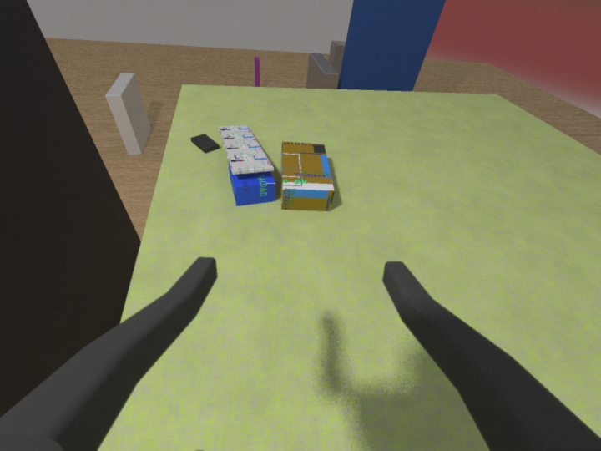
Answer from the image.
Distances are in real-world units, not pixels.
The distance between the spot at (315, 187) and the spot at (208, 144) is 245 mm.
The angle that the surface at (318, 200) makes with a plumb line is 0°.
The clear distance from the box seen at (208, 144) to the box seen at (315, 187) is 121 mm.
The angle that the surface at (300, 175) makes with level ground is 0°.
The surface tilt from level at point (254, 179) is 0°.
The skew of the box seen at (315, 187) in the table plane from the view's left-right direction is 87°.
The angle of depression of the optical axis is 45°.
